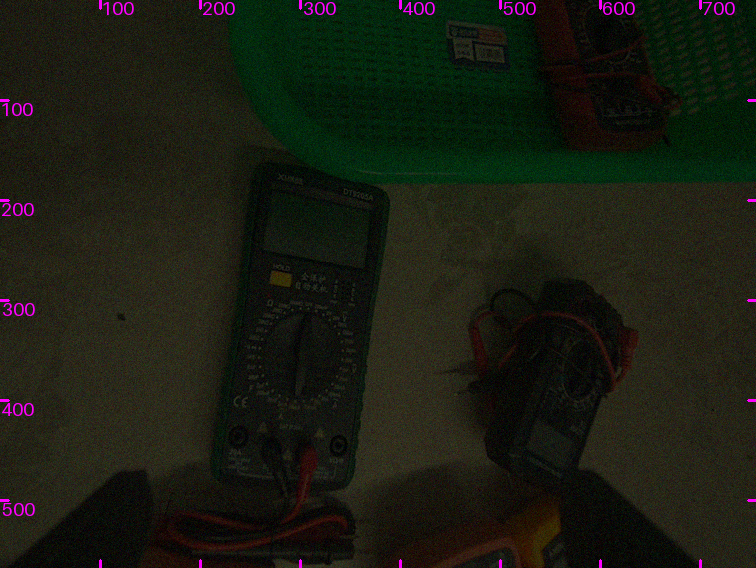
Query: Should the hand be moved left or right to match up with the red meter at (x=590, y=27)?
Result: Right
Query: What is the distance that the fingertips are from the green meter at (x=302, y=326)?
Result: 15.3cm
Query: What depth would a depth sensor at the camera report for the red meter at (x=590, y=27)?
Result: 32.6cm
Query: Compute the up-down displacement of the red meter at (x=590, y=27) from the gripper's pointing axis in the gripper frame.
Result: 7.8cm up
